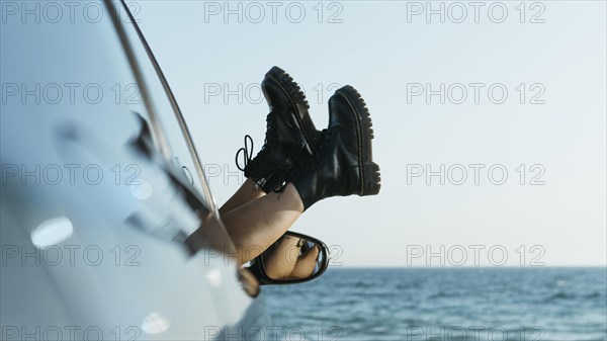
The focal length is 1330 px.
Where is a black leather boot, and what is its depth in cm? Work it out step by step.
Location: (281, 133)
Edges: (271, 190), (291, 78)
Apparent span = √((291 − 271)² + (190 − 78)²) = 114 px
Real span ≈ 29.7 cm
Depth = focal length × real span ÷ apparent span = 1330 × 29.7 ÷ 114 = 346.5 cm
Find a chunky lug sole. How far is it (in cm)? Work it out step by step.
Location: (363, 142)
Edges: (351, 86), (373, 194)
Apparent span = √((373 − 351)² + (194 − 86)²) = 110 px
Real span ≈ 28.3 cm
Depth = focal length × real span ÷ apparent span = 1330 × 28.3 ÷ 110 = 342.2 cm
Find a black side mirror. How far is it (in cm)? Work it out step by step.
Location: (291, 260)
Edges: (251, 270), (328, 250)
Apparent span = √((328 − 251)² + (270 − 250)²) = 80 px
Real span ≈ 17.0 cm
Depth = focal length × real span ÷ apparent span = 1330 × 17.0 ÷ 80 = 282.6 cm
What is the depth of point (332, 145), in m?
3.352
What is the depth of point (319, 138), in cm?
343.5
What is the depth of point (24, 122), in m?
1.963
